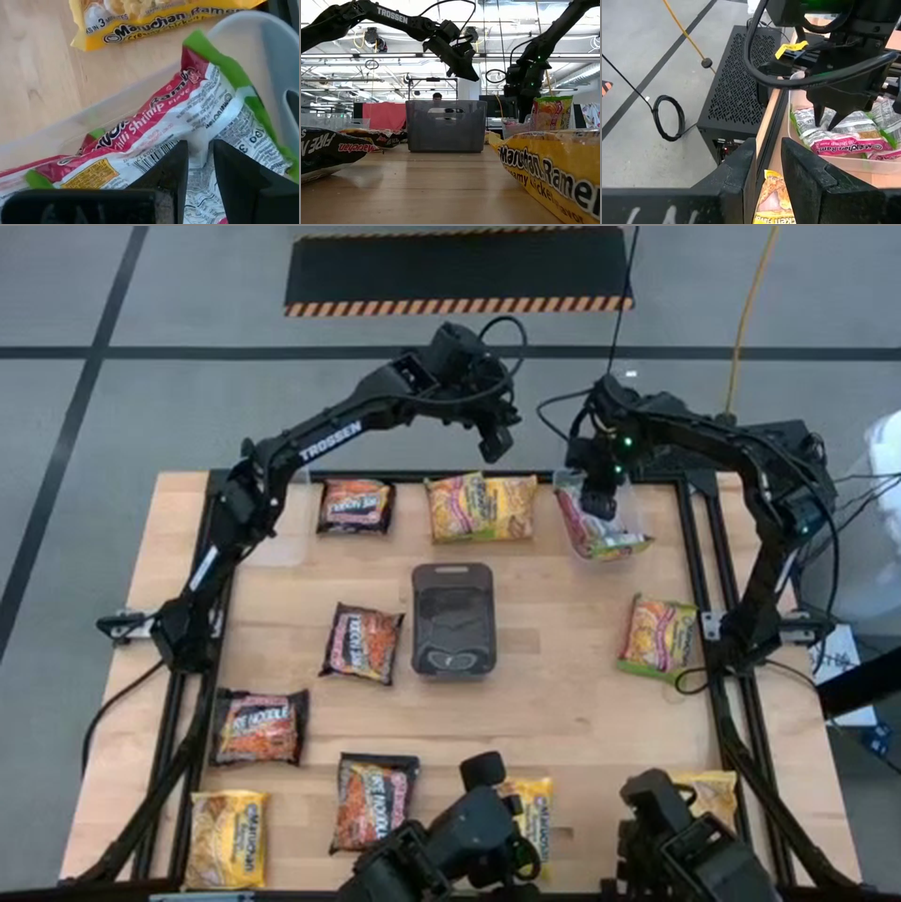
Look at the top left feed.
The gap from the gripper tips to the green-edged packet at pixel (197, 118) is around 1.9 cm.
